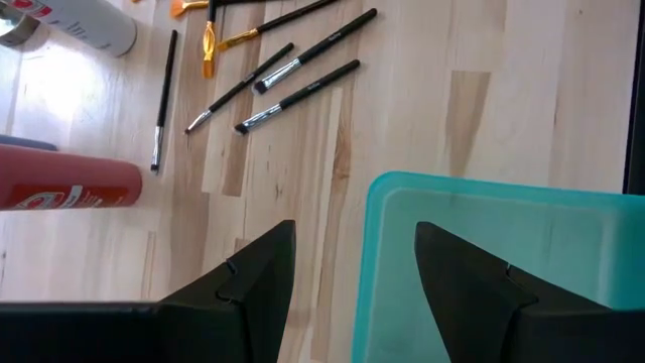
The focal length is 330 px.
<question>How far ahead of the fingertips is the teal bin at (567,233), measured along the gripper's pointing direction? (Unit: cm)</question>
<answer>13.1 centimeters</answer>
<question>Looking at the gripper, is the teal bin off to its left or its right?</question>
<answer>Right</answer>
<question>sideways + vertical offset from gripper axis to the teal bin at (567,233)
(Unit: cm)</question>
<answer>Right: 18.2 centimeters and down: 6.8 centimeters</answer>
